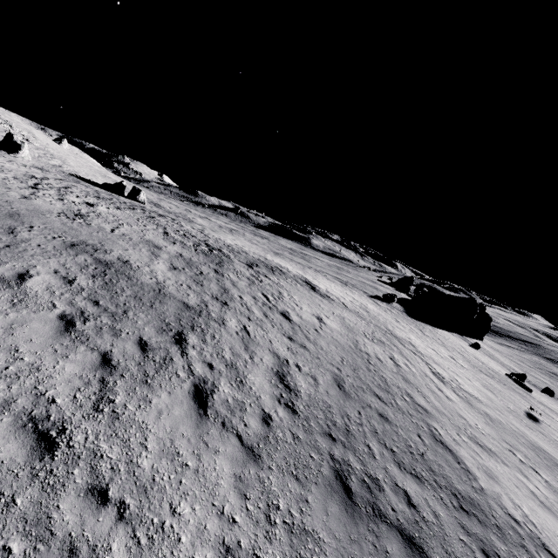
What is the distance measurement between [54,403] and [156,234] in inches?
623

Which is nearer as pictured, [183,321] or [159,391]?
[159,391]

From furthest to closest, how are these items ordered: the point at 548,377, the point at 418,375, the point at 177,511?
the point at 548,377 > the point at 418,375 > the point at 177,511

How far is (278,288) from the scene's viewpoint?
19.5 m

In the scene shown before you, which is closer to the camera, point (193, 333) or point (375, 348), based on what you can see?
point (193, 333)

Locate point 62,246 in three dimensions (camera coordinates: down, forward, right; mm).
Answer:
(-1303, 11117, -8633)

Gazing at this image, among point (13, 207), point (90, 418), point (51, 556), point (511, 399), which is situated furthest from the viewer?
point (511, 399)

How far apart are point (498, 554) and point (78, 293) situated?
44.8ft

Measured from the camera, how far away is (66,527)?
4055mm

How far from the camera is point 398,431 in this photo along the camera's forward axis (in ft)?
32.4

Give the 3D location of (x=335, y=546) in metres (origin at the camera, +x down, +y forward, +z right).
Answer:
(5.36, 5.60, 1.13)

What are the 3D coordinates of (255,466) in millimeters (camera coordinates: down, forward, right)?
(4272, 6344, -525)

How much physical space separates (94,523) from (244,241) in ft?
143

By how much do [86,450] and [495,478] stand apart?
1298cm

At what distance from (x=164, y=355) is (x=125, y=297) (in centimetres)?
312

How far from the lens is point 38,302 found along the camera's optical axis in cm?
764

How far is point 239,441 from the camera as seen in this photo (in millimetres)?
6707

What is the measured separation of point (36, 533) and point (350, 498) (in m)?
6.07

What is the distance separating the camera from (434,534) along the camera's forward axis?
674cm

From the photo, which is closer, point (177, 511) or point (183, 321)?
point (177, 511)

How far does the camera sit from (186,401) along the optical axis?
6.96 m

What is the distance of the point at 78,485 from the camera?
14.9 ft

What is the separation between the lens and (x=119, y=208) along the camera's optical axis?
23.5m
